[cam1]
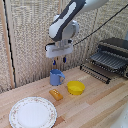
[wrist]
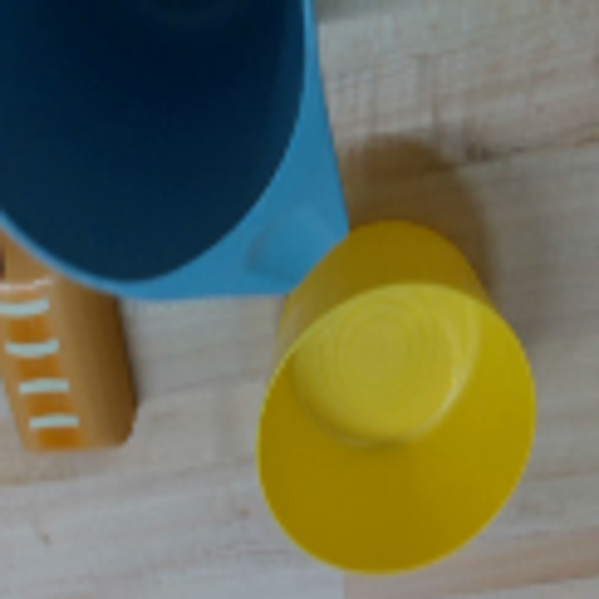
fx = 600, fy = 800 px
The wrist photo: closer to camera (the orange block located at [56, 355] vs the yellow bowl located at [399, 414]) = The orange block
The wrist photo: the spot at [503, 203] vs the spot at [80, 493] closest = The spot at [503, 203]
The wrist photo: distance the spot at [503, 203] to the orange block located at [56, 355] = 17.9 cm
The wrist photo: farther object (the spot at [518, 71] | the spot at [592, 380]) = The spot at [592, 380]
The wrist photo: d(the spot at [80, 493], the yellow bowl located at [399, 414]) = 16.2 cm
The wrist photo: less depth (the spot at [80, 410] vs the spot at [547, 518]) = The spot at [80, 410]
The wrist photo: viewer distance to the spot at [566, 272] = 25.3 cm
